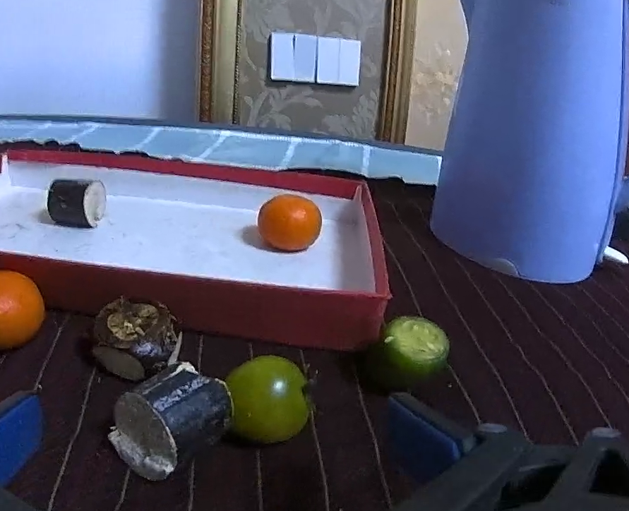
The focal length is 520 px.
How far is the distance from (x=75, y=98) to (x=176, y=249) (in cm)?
81.3

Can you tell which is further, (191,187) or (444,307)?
(191,187)

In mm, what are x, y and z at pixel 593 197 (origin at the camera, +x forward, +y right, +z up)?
(351, 209, 42)

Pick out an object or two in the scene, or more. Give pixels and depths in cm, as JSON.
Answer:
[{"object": "blue kettle", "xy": [541, 118], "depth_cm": 33.4}, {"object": "brown shrivelled fruit", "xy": [134, 334], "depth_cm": 21.4}, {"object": "cut lime", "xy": [407, 351], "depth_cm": 22.2}, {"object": "dark cylindrical chunk", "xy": [77, 202], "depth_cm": 33.8}, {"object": "smaller orange", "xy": [289, 223], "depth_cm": 33.7}, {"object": "red tray", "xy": [117, 284], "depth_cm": 23.6}]

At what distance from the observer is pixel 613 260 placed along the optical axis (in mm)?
390

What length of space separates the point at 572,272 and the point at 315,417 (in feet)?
0.846

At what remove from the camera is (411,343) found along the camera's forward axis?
225 mm

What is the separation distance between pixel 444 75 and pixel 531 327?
88.9 centimetres

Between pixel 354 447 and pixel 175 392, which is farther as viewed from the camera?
pixel 354 447

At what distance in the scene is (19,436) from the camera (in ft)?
0.324

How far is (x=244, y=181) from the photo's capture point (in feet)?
1.345

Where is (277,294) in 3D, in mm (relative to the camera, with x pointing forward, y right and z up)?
(237, -16, -17)

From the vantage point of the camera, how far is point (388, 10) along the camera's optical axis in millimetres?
942

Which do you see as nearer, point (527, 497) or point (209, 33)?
point (527, 497)

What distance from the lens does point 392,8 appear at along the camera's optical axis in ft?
3.072

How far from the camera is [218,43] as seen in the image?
0.886 metres

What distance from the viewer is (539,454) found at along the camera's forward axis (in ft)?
0.273

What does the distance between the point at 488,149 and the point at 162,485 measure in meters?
0.308
